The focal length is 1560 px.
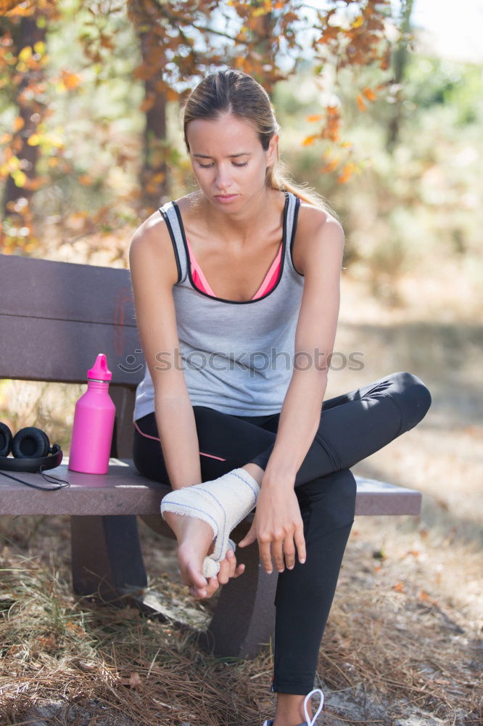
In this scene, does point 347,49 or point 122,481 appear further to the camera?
point 347,49

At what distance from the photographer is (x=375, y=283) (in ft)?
81.2

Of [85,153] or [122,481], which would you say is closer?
[122,481]

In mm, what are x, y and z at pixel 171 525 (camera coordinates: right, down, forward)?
(-161, 372, 3596)

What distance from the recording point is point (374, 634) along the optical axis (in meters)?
5.19

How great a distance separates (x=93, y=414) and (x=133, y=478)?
0.69 feet

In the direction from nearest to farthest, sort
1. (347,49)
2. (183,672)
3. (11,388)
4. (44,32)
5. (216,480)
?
(216,480) < (183,672) < (347,49) < (11,388) < (44,32)

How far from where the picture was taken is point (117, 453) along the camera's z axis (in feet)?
16.9

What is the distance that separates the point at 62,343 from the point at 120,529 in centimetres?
71

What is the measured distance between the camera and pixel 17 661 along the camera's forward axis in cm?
405

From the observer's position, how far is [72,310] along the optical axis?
5.03 m

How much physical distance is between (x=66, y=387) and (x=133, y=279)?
3.03 m

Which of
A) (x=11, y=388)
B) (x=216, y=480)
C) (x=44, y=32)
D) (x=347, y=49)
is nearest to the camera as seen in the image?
(x=216, y=480)

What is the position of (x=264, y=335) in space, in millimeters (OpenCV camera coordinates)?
(67, -82, 4609)

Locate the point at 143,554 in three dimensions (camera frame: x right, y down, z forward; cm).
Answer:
(-39, 77, 630)

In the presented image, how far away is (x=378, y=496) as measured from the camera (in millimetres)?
4422

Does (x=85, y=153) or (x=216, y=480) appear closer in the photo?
(x=216, y=480)

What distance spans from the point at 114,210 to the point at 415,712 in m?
5.55

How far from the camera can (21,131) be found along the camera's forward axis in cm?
996

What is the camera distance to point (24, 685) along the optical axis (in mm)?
3854

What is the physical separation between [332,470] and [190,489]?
1.27 feet

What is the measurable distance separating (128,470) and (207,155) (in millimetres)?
984

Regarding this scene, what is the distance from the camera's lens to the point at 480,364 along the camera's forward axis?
17.1 m
